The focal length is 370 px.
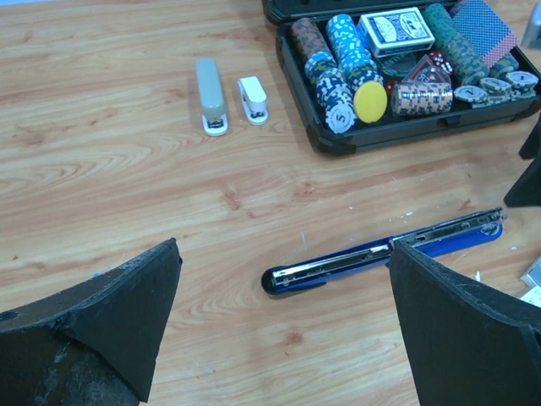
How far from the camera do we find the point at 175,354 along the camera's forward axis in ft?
1.129

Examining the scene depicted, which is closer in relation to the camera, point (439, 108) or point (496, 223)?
point (496, 223)

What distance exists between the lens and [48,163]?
0.442 meters

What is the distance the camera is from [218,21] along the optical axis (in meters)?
0.577

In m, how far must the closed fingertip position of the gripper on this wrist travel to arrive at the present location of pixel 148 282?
0.056

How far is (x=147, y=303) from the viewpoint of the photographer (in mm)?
114

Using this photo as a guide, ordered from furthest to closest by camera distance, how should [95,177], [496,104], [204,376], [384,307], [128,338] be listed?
[496,104]
[95,177]
[384,307]
[204,376]
[128,338]

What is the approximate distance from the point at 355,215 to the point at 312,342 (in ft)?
0.494

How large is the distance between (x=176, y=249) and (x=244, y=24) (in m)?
0.525

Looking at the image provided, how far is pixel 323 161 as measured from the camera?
0.455 meters

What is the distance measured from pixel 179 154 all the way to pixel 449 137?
0.354m

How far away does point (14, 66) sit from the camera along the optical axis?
1.691 feet

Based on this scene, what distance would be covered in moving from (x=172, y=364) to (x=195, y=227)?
0.140 metres

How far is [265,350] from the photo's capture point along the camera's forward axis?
348 millimetres

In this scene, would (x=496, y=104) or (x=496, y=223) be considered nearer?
(x=496, y=223)

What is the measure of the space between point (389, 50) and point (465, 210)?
23.9cm

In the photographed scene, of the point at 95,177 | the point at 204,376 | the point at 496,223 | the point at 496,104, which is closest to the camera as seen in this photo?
the point at 204,376

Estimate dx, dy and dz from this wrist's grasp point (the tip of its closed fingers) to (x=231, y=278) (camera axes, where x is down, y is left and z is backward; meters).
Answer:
(0.060, 0.046, -0.232)

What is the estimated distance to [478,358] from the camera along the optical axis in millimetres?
80

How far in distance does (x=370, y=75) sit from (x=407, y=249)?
37.5cm

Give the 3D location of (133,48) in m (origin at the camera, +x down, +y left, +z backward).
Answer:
(-0.224, 0.199, -0.540)

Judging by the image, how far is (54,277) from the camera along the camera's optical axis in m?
0.377

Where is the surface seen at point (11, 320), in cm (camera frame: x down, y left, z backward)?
(2.3, 5.0, -7.3)

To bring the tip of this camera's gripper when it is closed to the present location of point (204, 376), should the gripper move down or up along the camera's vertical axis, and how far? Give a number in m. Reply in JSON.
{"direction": "down", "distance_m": 0.141}

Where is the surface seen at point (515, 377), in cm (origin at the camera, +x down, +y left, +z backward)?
(3.3, -4.7, -6.7)

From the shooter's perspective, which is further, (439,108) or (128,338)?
(439,108)

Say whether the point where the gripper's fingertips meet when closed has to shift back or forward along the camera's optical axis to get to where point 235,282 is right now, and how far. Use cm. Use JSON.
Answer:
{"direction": "forward", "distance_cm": 22.9}
